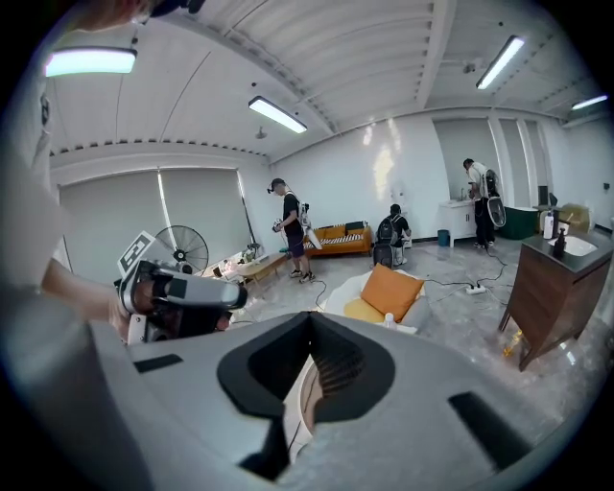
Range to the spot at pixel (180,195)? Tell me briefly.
The distance between the lens and the spot at pixel (180,195) is 2.10 meters.
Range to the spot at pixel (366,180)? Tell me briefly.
The distance between the lens and the spot at pixel (366,180) is 2.94 meters.
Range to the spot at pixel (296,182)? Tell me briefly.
The distance between the lens and the spot at pixel (296,182) is 3.77 meters.
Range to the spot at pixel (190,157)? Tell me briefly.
The distance between the lens and the spot at pixel (190,157) is 2.12 meters.
